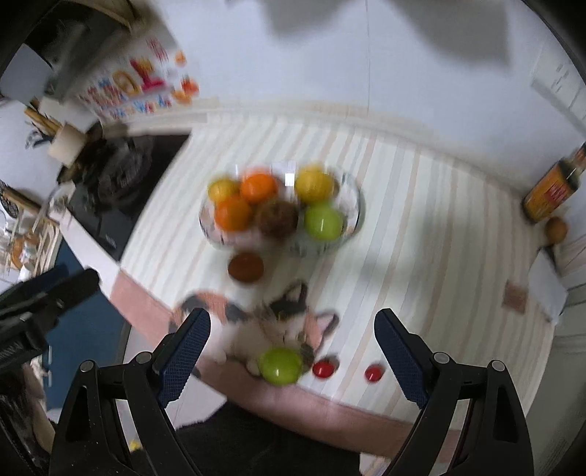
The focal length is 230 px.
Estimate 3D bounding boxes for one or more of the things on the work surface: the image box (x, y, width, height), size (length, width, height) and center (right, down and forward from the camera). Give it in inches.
1. small red tomato: [364, 364, 20, 19], [1.0, 0.9, 0.7], [4.5, 7.4, 10.4] in
2. brown egg: [255, 199, 43, 41], [2.3, 2.0, 2.5], [-0.8, -0.8, 13.6] in
3. brown egg: [228, 252, 36, 32], [1.8, 1.7, 1.9], [-2.6, 1.9, 13.3] in

